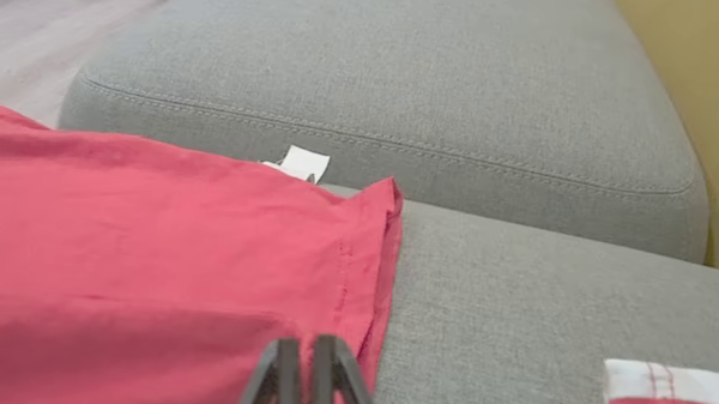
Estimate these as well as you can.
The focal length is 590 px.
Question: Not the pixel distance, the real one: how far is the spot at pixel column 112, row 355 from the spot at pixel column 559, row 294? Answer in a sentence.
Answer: distance from the spot at pixel column 112, row 355 to the spot at pixel column 559, row 294 is roughly 0.186 meters

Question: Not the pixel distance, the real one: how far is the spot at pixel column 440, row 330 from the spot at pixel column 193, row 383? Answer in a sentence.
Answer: distance from the spot at pixel column 440, row 330 to the spot at pixel column 193, row 383 is roughly 0.100 meters

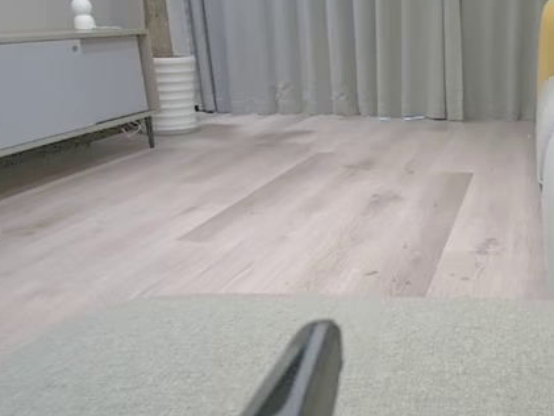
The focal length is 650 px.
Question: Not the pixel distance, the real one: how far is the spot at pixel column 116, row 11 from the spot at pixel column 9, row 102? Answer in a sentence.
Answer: distance from the spot at pixel column 116, row 11 to the spot at pixel column 9, row 102 is roughly 1.260 meters

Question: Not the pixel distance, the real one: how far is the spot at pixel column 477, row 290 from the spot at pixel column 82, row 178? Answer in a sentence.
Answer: distance from the spot at pixel column 477, row 290 to the spot at pixel column 82, row 178 is roughly 1.709 meters

